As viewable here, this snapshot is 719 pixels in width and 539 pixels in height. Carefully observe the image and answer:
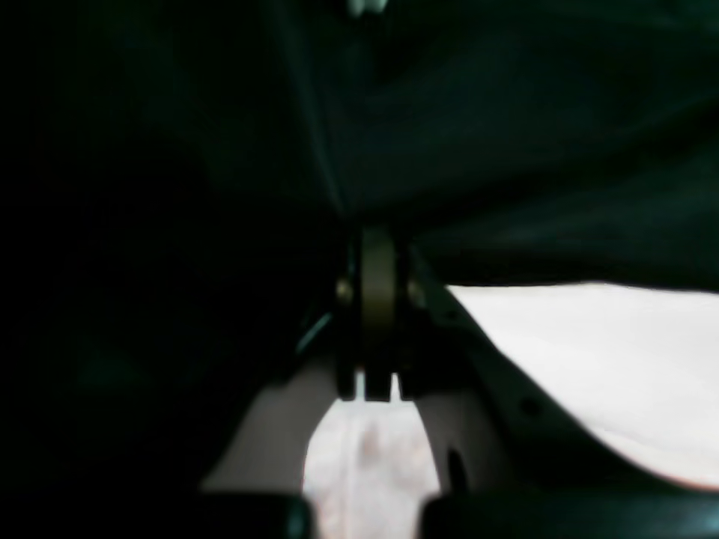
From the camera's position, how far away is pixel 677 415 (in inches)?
7.24

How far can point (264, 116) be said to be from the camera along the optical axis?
188mm

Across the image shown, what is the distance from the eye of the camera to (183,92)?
0.605ft

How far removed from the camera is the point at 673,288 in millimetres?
187

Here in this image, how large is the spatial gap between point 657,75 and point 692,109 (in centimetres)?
2.4

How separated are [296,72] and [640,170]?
164 millimetres

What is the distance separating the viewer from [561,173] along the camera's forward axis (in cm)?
18.5

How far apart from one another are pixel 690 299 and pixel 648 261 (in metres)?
0.026

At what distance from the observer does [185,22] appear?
0.179 meters

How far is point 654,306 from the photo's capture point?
186mm

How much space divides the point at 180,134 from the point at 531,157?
0.160 meters

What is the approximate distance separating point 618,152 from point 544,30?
6.5 cm

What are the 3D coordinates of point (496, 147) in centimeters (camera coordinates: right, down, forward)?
(6.3, -5.6, 18.4)

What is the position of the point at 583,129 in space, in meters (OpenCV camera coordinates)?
(0.104, -0.065, 0.186)

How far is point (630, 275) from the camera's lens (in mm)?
189

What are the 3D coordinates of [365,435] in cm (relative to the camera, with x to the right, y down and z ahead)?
(0.3, 8.5, 20.8)

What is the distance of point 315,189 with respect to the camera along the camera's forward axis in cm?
18.1

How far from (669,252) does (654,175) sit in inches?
1.46
